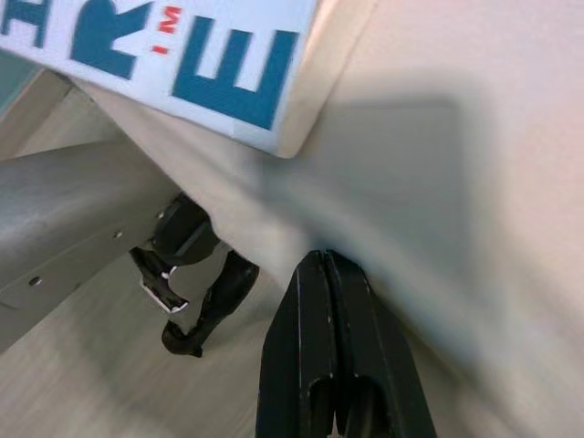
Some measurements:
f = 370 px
Compute the depth of pixel (382, 394) in camera coordinates. Answer: 6.3 cm
Could you estimate how far pixel (555, 245) is from the camera? Answer: 7.0 cm
hey which is further back, pixel (349, 347) or pixel (376, 241) Answer: pixel (376, 241)
the depth at pixel (412, 167)? Answer: 8.1 cm
Distance of pixel (166, 28) from the lens? Answer: 9.8 cm
Estimate the distance that separates pixel (555, 245) and pixel (376, 241). Answer: 3.5 cm
